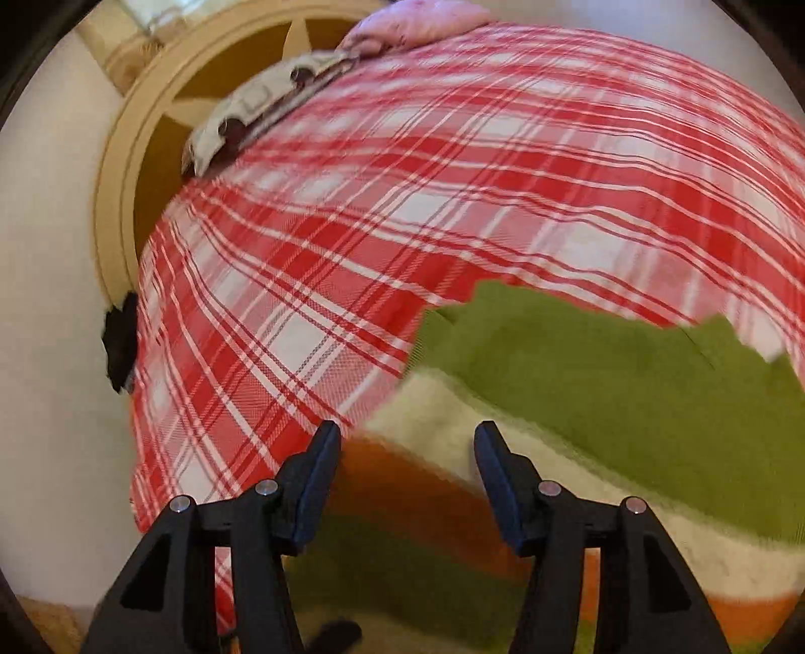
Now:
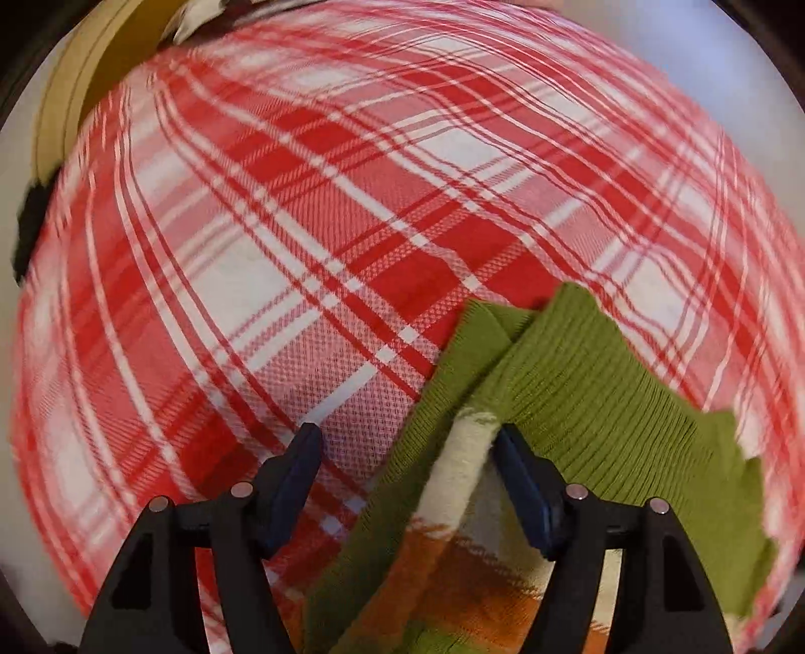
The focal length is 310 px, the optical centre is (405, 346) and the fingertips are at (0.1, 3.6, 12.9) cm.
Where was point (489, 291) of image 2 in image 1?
[445, 299]
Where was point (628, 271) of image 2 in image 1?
[558, 241]
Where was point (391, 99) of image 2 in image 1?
[367, 189]
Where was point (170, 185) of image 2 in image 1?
[237, 294]
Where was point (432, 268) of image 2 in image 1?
[405, 298]
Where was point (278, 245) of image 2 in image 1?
[315, 314]
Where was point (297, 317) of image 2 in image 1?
[332, 351]
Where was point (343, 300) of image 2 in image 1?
[356, 334]
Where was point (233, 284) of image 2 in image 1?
[293, 342]
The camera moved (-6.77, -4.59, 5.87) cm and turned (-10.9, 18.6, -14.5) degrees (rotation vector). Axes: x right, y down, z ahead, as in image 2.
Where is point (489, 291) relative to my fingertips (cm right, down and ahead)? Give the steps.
Same point in image 1: (445, 299)
Lens distortion: small
With the camera's turn undone = (445, 299) rotated by (10.9, -18.6, 14.5) degrees = (363, 235)
Disparity in x = 363 - 489 = -126 px
Pixels from centre = 363 - 405 = -42 px
Depth = (focal length * move right - pixels from centre * move ahead) / disparity = (310 * (-6.77) - (-42) * 5.87) / (-126) = (-2098.7 - (-246.54)) / (-126) = -1852.16 / (-126) = 14.7 cm
Right of the camera = (x - centre x) * depth / focal length = (489 - 405) * 14.7 / 310 = 4.0 cm
Down from the camera = (y - centre y) * depth / focal length = (291 - 346) * 14.7 / 310 = -2.6 cm
Offset = (right, down, depth) - fingertips = (4.0, -2.6, 14.7) - (0.1, 3.6, 12.9) = (3.9, -6.2, 1.8) cm
Would the fingertips close on that exact spot? no
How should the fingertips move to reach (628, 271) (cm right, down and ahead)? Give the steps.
Same point in image 1: (558, 241)
Lens distortion: too large to triangulate
Depth ≈ 14.6 cm
Right of the camera ≈ 13.3 cm
Down from the camera ≈ -4.5 cm
Offset = (right, down, depth) - fingertips = (13.3, -4.5, 14.6) - (0.1, 3.6, 12.9) = (13.2, -8.1, 1.7) cm
Would the fingertips close on that exact spot? no
